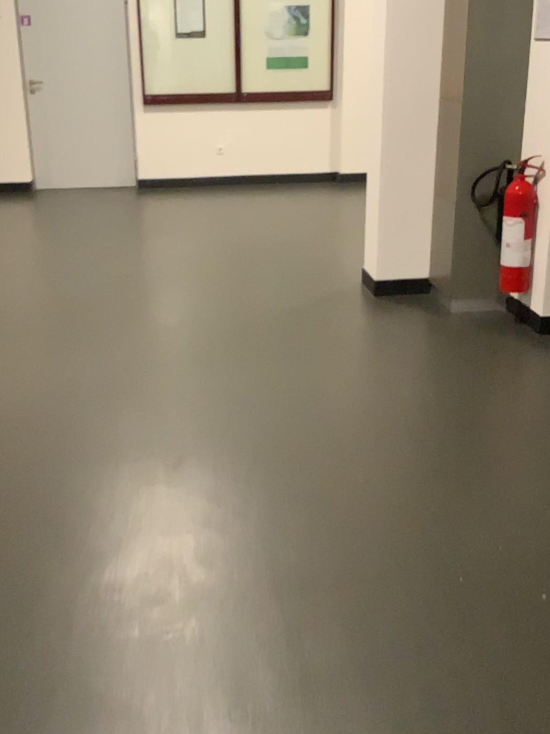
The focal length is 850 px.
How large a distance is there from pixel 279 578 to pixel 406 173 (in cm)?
273

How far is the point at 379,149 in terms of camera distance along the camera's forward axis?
4.53 m

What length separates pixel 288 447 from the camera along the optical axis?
3116 millimetres

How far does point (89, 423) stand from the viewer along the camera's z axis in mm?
3296

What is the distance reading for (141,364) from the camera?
3.86 metres

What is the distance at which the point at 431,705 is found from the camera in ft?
6.44

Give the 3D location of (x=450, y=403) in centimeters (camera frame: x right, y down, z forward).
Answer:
(70, 15, 346)

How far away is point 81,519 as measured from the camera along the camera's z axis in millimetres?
2673

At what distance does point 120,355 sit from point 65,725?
2.22m

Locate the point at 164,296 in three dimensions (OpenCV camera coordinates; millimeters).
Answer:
(-622, -397, 4769)

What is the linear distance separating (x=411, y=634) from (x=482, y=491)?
2.54 feet

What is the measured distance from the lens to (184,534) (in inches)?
102

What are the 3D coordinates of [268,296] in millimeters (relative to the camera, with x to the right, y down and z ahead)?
(-39, -395, 4751)

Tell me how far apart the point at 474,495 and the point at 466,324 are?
65.7 inches

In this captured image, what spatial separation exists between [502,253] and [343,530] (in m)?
2.11

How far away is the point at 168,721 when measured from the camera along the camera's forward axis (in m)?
1.92

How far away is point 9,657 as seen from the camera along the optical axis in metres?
2.09

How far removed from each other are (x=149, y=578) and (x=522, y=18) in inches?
123
